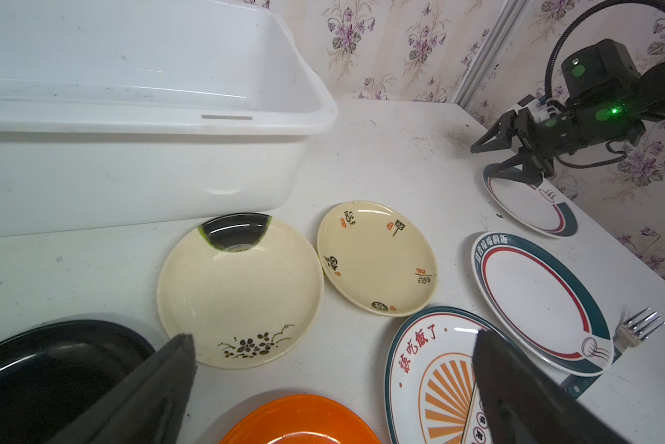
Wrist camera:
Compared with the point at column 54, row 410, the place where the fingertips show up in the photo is higher.
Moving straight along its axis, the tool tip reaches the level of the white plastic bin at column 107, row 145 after 0.148 m.
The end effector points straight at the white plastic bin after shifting 0.172 m to the left and 0.014 m up.
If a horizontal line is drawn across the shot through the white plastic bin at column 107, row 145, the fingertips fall below it.
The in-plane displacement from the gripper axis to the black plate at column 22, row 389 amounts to 0.207 m to the left and 0.112 m down.
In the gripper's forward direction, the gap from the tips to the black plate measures 0.055 m.
